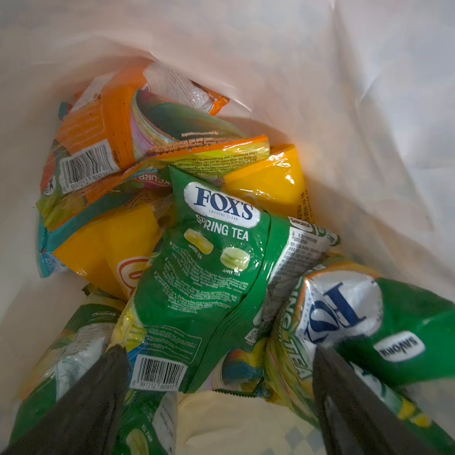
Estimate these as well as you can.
[INFO] end effector aim correction toward the orange-yellow packet at (270, 184) (m; use signs: + is right and down): (+0.037, -0.029)
[INFO] pre-approach gripper alignment for the green packet at (231, 258) (m; use signs: + is right and down): (+0.009, -0.005)
[INFO] forward gap from the jaw tips along the approach axis to the green packet at (231, 258) (m): 0.055
[INFO] viewer distance to the orange-yellow packet at (270, 184) (m): 0.171
